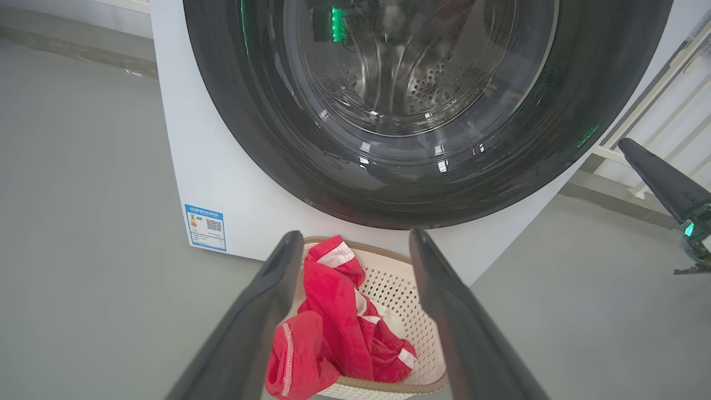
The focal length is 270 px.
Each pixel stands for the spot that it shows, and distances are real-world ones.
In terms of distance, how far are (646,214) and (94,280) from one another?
2219 mm

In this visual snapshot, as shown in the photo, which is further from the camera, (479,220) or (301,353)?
(479,220)

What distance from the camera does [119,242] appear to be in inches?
21.46

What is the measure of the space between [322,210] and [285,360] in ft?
0.705

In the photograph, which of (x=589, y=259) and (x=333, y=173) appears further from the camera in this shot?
(x=589, y=259)

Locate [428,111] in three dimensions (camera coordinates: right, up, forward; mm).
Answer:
(98, 143, 375)

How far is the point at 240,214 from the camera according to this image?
1.623 feet

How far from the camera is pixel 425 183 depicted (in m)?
0.396

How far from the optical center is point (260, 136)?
355 mm

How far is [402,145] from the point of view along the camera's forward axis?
0.400 m

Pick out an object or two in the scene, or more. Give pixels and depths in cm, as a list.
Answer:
- small blue sticker [205, 227]: 52.4 cm
- large round washing machine door [416, 77]: 35.0 cm
- big white boxy washing machine [211, 166]: 43.0 cm

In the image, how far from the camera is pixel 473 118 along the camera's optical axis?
0.369 m

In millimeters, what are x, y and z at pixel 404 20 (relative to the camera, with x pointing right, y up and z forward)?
(54, 226, 309)

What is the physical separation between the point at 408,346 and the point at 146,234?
60.4 cm

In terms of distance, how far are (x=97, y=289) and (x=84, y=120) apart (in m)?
0.688

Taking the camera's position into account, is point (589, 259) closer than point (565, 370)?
No

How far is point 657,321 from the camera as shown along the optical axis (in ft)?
2.678

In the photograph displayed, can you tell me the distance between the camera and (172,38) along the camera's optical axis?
317 millimetres
